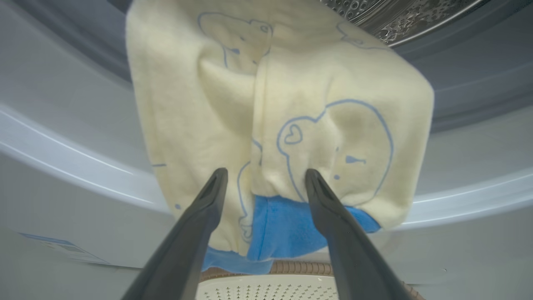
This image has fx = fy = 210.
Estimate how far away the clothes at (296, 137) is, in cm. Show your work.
Physical size ≈ 13.2 cm
Edges: (144, 137), (428, 137)
Apparent size = 428 − 144 = 284 px
Distance = focal length × physical size ÷ apparent size = 210 × 13.2 ÷ 284 = 9.8 cm
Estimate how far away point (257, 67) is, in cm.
10.0
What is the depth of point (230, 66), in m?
0.091
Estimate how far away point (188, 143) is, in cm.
9.4
